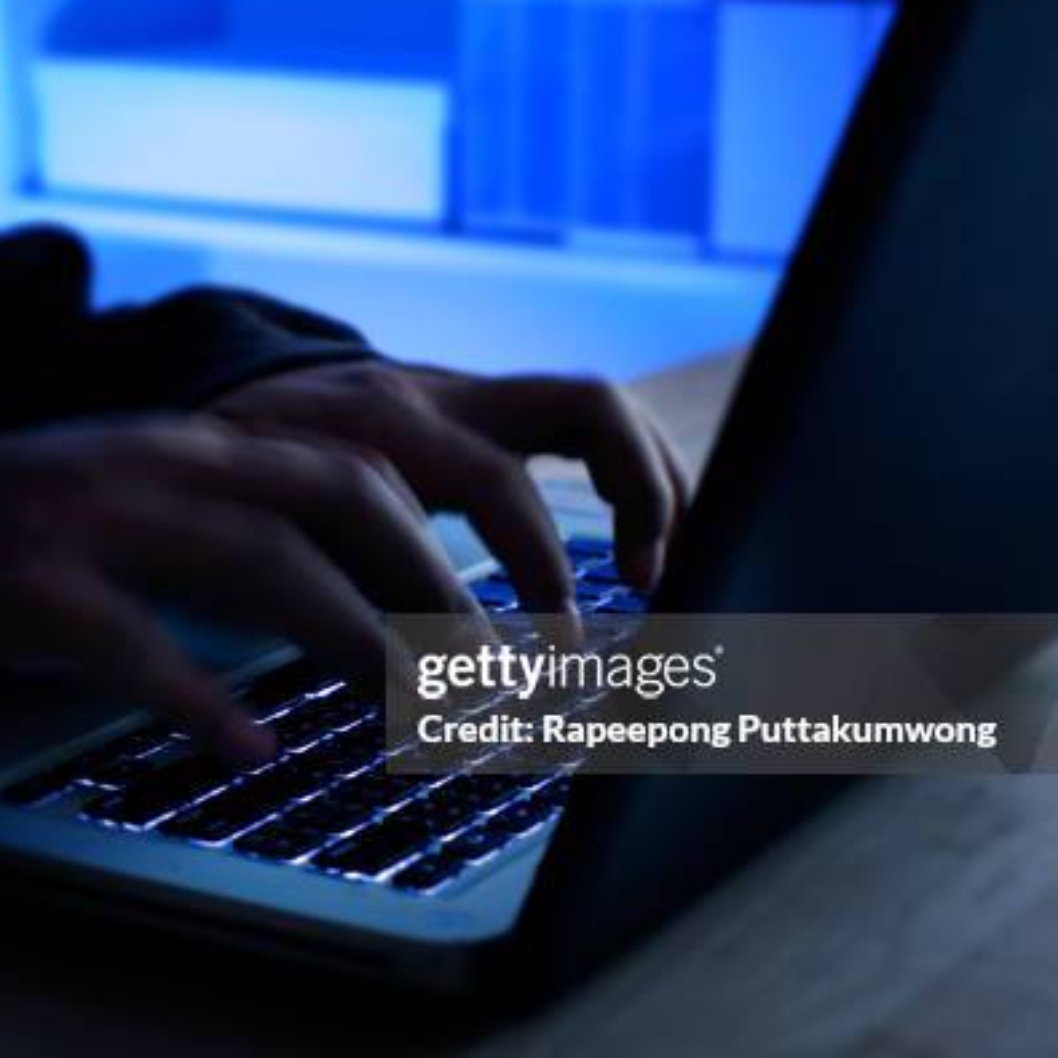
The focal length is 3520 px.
- How far into the scene is the laptop keyboard located at (322, 775), counting from the camera? Round it.
- 112 cm
